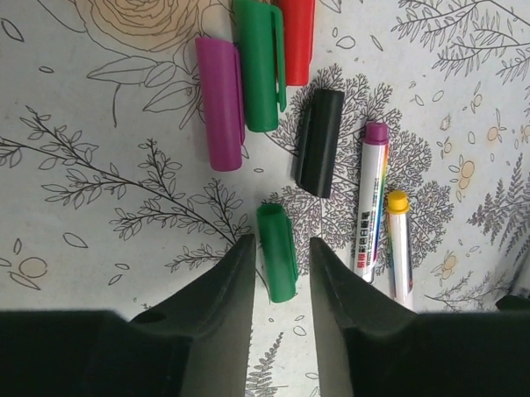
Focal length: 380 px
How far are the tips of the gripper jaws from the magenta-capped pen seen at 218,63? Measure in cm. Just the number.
7.2
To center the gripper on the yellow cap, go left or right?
right
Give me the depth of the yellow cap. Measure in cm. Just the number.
17.4
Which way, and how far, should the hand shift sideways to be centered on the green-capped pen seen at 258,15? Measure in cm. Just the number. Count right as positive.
-0.7
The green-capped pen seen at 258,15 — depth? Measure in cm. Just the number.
11.3
